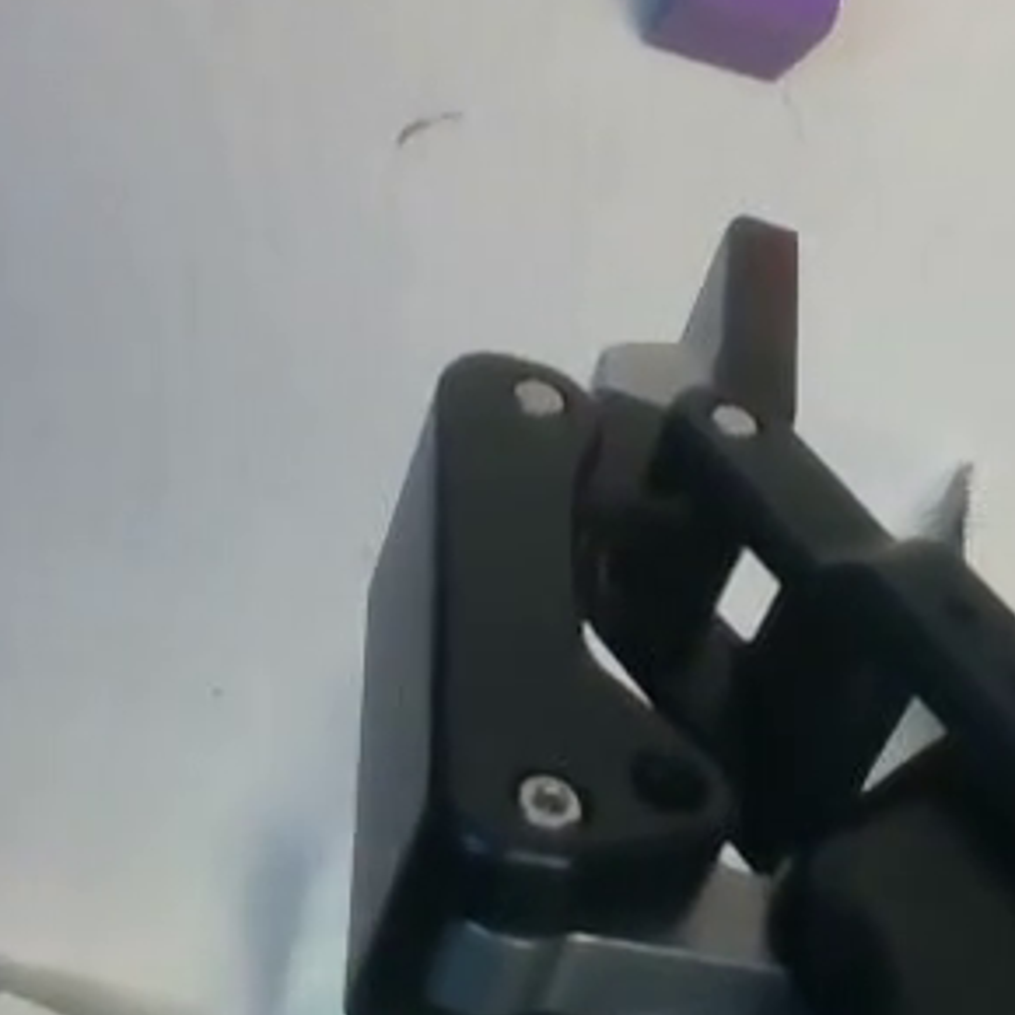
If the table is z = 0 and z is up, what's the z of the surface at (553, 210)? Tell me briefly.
Its height is 0.000 m.
